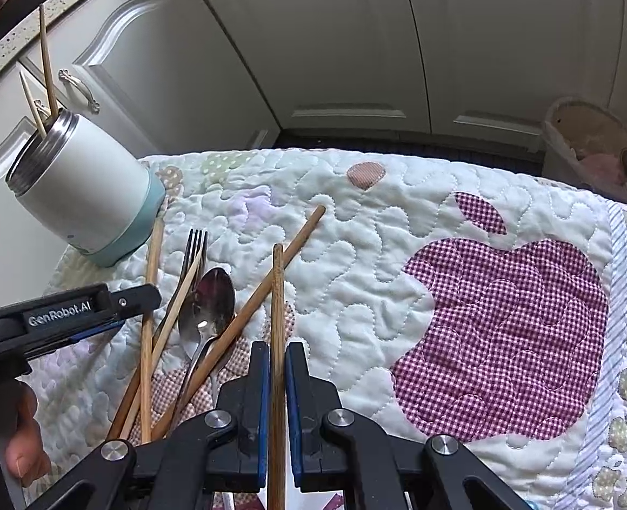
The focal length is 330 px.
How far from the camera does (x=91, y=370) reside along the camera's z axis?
0.214m

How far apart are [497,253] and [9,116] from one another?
0.602 meters

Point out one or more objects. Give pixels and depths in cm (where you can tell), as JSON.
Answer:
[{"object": "fork", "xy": [192, 249], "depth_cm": 23.0}, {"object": "spoon", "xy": [213, 301], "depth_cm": 19.2}, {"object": "jar", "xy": [88, 198], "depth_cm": 21.4}, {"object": "quilted cloth", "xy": [456, 220], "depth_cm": 18.2}, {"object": "bin", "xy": [597, 150]}]

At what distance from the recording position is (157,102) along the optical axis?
0.571 m

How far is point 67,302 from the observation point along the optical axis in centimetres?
12.3

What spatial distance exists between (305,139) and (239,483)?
1018mm

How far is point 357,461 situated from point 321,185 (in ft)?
0.607

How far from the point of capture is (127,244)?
25.6cm

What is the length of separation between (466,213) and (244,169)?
0.171 metres

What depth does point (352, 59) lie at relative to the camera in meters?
0.687

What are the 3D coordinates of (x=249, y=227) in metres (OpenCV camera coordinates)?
(-0.044, -0.019, 0.229)

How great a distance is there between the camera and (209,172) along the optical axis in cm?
27.7

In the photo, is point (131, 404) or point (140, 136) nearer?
point (131, 404)

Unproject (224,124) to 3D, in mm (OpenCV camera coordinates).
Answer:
(-214, -330, 770)

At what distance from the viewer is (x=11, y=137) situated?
321 millimetres

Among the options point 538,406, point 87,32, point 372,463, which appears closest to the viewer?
point 372,463

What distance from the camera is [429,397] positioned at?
0.146 m

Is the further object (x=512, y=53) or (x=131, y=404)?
(x=512, y=53)
